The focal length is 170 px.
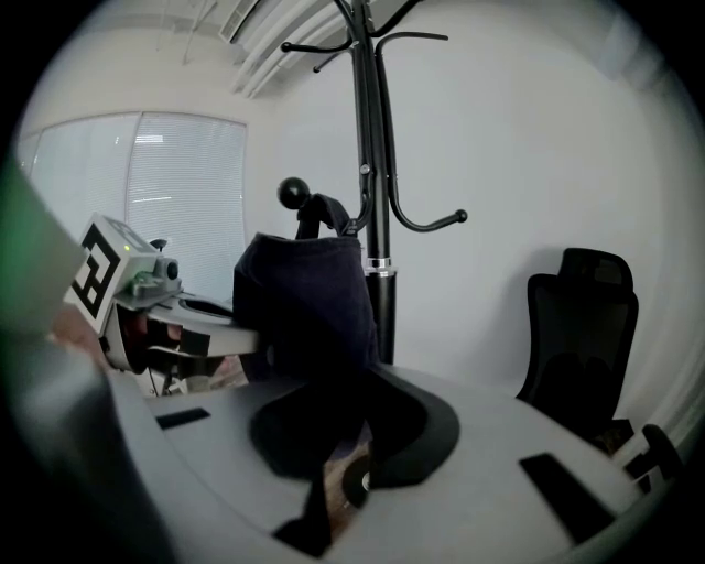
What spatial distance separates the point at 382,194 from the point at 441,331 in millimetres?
809

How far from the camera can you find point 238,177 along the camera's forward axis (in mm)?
1289

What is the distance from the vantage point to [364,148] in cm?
17.2

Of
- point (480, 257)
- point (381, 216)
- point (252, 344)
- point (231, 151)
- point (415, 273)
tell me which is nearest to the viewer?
point (252, 344)

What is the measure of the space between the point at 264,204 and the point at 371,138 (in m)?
1.637

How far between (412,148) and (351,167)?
0.384m

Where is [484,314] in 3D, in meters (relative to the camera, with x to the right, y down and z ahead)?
(0.595, 0.162, 0.646)

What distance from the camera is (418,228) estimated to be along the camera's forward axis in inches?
8.65

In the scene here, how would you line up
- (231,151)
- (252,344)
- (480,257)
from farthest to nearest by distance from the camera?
(231,151) > (480,257) > (252,344)

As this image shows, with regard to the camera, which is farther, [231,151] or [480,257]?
[231,151]

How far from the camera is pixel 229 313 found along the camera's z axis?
14.6cm

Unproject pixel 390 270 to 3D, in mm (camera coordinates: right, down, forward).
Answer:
(46, -12, 213)

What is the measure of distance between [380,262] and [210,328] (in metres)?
0.192

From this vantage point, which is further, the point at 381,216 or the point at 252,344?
the point at 381,216

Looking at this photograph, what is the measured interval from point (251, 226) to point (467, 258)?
1.796 meters

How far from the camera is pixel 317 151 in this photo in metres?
1.021

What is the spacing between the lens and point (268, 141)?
1290mm

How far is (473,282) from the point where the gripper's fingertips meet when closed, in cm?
76.8

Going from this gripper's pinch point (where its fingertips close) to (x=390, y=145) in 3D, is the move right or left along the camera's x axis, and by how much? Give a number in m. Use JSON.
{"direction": "right", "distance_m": 0.053}

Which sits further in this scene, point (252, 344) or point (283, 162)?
point (283, 162)

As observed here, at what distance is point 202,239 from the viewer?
3.750ft

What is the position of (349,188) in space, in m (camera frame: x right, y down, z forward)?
(-0.034, -0.554, 0.942)

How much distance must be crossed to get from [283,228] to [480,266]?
143.3 centimetres

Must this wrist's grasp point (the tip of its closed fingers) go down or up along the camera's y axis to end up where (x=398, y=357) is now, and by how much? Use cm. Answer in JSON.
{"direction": "down", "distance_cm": 43.0}

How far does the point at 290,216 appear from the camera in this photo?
1.285 m

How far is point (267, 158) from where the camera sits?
1.324 m

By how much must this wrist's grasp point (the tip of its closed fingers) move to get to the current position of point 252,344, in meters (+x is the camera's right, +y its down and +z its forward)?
(-0.080, 0.002, 0.017)
